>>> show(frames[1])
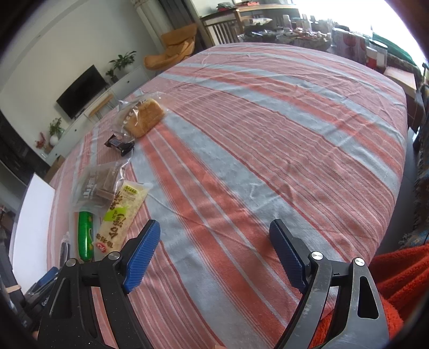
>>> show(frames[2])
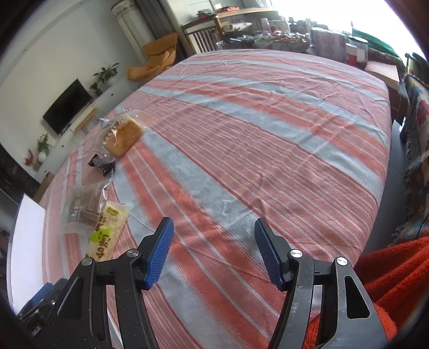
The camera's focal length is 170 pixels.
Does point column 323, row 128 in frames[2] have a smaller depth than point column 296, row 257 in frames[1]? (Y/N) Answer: N
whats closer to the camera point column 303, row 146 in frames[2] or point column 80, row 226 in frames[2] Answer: point column 303, row 146 in frames[2]
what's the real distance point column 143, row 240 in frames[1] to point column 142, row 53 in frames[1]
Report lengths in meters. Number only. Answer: 3.099
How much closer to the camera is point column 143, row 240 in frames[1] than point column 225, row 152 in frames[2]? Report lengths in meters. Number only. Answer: 0.098
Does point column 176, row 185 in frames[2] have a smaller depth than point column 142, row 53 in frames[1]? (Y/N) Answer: Y
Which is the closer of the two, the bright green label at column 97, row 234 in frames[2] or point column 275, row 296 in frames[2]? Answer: point column 275, row 296 in frames[2]
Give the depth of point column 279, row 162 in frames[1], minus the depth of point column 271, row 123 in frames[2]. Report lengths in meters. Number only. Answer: -0.039
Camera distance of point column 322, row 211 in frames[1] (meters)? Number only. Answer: 0.111
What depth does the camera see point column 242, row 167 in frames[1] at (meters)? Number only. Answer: 0.163
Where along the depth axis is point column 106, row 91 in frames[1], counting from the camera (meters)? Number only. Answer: 1.998
